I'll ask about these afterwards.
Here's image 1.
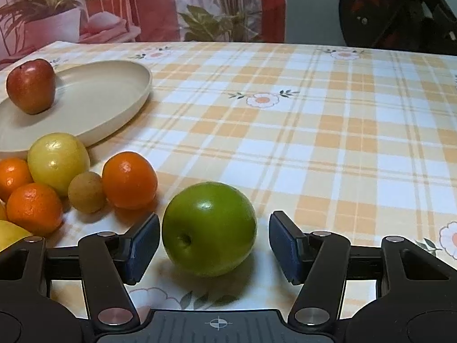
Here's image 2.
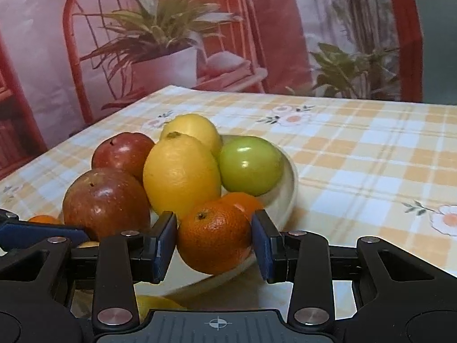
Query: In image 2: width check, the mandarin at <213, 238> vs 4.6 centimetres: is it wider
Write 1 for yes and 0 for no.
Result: 0
